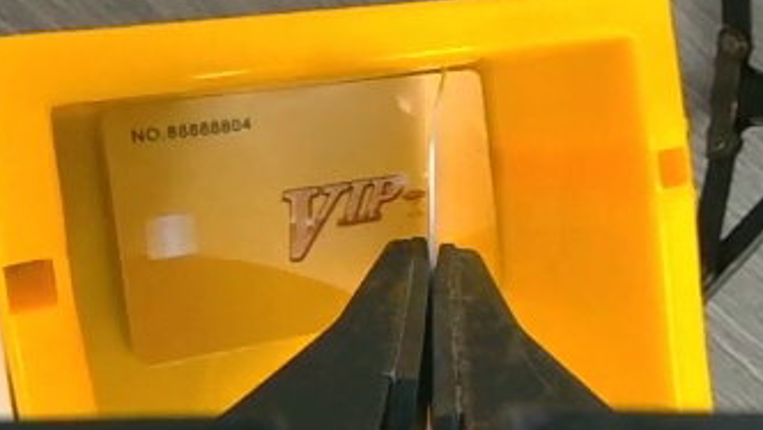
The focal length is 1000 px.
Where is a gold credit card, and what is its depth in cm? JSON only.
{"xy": [270, 182], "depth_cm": 21.5}
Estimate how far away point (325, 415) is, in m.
0.085
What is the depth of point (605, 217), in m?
0.197
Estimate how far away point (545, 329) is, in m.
0.227
